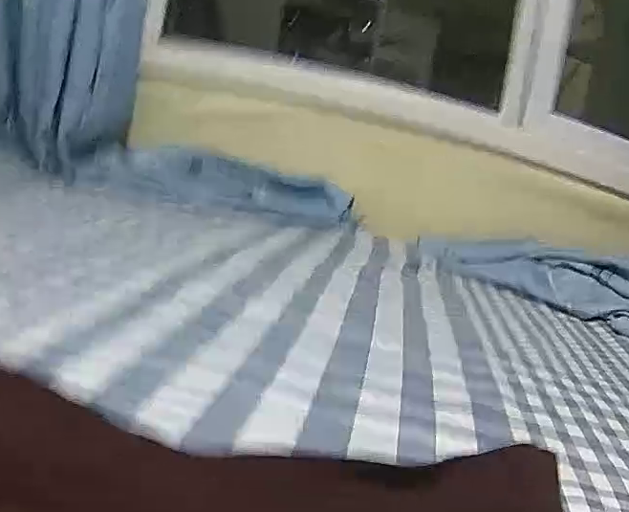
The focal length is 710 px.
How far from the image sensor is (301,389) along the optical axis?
0.514 m

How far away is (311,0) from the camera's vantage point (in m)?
1.519

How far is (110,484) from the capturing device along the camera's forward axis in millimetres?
277

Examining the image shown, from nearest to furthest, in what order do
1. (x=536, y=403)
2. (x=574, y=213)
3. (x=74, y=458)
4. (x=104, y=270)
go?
(x=74, y=458) < (x=536, y=403) < (x=104, y=270) < (x=574, y=213)

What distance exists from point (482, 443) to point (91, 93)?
3.420 ft

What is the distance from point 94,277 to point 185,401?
0.275 meters

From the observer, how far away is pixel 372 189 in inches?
57.12

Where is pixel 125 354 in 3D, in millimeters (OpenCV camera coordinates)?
(-134, 69, 492)

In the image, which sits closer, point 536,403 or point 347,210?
point 536,403

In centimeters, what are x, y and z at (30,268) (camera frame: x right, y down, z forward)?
(-27.3, 0.7, 65.3)

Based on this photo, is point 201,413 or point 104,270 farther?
point 104,270

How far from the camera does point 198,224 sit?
43.06 inches

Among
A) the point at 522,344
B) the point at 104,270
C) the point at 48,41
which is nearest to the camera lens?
the point at 104,270

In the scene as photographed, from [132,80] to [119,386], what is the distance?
1051 millimetres

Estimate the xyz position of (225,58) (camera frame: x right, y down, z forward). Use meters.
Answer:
(-0.172, -0.414, 1.452)

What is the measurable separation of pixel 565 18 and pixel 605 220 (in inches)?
17.15

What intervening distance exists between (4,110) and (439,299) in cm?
97.2

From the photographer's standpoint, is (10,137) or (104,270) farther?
(10,137)

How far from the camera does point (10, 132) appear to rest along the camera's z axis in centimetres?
137.7

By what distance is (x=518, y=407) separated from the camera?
1.958 ft

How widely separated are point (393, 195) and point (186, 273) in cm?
76.2

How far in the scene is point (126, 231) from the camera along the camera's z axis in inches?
35.97

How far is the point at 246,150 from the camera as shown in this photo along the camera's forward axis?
1451mm
